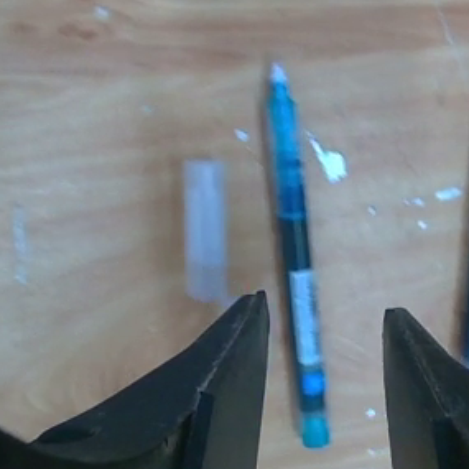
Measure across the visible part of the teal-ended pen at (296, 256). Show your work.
Real size ≈ 12.2 cm
Endpoints: (275, 64), (318, 447)
Size in pixels = √((318 − 275)² + (447 − 64)²) = 385 px
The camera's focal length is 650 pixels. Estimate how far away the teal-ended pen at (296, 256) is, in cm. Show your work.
Distance from the camera = focal length × real size ÷ size in pixels = 650 × 12.2 ÷ 385 = 20.6 cm
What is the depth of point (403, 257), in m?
0.213
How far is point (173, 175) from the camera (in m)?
0.189
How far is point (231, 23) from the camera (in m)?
0.186
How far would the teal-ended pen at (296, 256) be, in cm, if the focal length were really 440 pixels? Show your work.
Distance from the camera = focal length × real size ÷ size in pixels = 440 × 12.2 ÷ 385 = 13.9 cm
